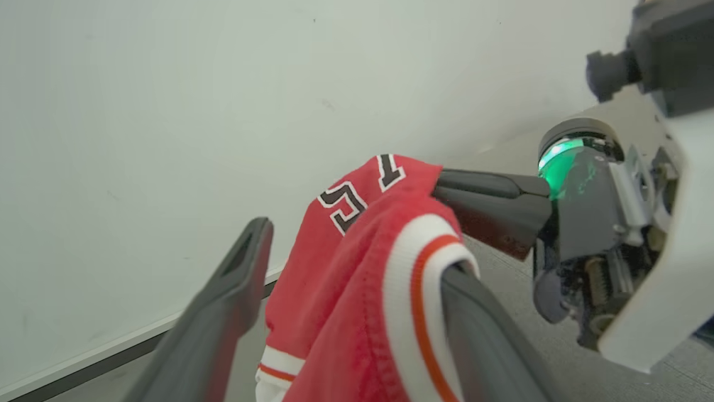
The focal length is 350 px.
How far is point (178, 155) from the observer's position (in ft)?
1.914

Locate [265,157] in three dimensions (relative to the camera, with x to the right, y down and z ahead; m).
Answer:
(-0.183, -0.088, 0.681)

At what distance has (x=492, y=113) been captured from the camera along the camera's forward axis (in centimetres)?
104.7

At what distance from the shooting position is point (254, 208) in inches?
28.24

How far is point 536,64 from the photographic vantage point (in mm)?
1063

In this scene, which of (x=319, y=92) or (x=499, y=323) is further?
(x=319, y=92)

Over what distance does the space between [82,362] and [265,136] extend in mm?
570

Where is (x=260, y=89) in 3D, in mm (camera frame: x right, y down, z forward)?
(-176, -203, 618)

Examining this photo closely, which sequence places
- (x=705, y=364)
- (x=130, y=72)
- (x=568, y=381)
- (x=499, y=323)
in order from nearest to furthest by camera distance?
(x=499, y=323) → (x=705, y=364) → (x=568, y=381) → (x=130, y=72)

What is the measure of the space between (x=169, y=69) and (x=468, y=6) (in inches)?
26.51

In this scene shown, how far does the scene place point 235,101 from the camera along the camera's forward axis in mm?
601

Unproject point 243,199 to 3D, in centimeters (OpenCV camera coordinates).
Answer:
(-23.1, -0.2, 69.6)

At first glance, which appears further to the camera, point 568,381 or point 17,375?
point 17,375

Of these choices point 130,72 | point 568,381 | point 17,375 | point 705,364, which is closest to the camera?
point 705,364

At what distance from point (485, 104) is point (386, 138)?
0.360 m

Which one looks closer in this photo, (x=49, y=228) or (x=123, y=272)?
(x=49, y=228)

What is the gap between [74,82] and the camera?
17.92 inches

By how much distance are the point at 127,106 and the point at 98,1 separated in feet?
0.479

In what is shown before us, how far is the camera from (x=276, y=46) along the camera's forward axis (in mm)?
602

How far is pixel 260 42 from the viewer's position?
1.911ft

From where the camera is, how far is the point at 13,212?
1.553ft

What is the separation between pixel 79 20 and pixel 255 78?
0.263 metres

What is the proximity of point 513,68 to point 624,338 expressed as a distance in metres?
1.048
